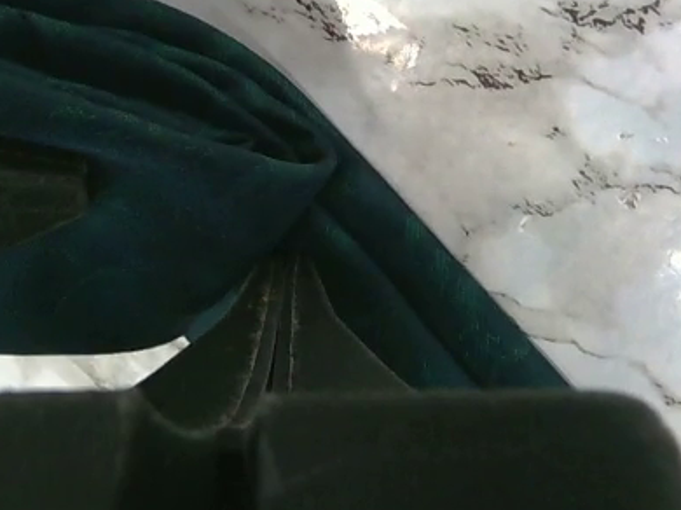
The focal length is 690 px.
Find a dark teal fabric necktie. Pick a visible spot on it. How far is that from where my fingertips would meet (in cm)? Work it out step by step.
Where the fingertips would meet: at (287, 270), depth ≈ 14.9 cm
Dark teal fabric necktie: at (219, 168), depth ≈ 11.6 cm
Forward = object depth − fingertip depth = 11.6 − 14.9 = -3.3 cm
Right of the fingertips ≈ -1.0 cm
Down from the fingertips ≈ -2.2 cm
Straight-line distance = √(forward² + right² + down²) = √((-3.3)² + (-1.0)² + (-2.2)²) = 4.1 cm
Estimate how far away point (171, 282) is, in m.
0.133
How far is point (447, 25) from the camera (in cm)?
12.4
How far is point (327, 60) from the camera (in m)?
0.135
